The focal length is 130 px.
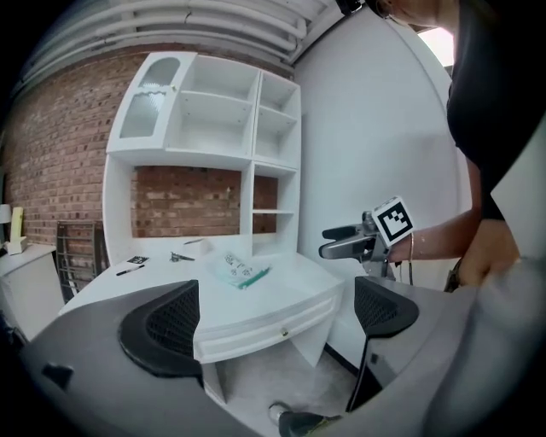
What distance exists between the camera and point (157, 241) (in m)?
0.591

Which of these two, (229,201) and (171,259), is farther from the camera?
(229,201)

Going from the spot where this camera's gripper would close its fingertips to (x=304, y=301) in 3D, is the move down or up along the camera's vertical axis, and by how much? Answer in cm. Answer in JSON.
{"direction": "down", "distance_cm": 21.1}

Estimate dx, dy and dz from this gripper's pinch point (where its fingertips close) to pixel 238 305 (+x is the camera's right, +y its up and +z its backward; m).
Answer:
(-0.117, -0.198, -0.209)

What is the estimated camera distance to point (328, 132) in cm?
75.9

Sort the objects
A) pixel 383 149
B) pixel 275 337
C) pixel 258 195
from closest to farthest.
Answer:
pixel 275 337
pixel 383 149
pixel 258 195

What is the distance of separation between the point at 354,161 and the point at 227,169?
30.10 inches

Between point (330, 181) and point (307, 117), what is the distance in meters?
0.623

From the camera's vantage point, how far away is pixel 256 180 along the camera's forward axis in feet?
3.112

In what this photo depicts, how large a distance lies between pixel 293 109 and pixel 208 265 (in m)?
1.072

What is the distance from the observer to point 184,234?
743 mm

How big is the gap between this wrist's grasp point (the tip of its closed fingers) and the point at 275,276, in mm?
433

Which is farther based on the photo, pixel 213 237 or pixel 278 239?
pixel 278 239

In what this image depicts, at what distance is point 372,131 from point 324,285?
795mm

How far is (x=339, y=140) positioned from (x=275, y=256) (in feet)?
2.663

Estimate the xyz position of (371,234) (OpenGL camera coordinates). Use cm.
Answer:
(17.2, -3.0, -20.4)

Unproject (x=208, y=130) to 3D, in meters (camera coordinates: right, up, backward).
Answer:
(-0.435, 0.563, -0.677)

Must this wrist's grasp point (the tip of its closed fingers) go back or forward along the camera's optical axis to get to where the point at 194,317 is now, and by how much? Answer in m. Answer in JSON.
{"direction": "back", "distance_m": 0.030}

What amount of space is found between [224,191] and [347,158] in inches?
32.01

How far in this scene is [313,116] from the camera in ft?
2.780

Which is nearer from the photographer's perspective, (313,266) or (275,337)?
(275,337)

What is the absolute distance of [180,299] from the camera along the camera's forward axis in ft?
0.221

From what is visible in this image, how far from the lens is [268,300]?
35.3 cm

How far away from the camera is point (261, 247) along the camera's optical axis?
2.706ft

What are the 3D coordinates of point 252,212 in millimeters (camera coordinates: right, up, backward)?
(-122, 29, -633)

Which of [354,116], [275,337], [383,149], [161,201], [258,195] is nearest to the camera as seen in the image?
[275,337]

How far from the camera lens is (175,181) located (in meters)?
0.683
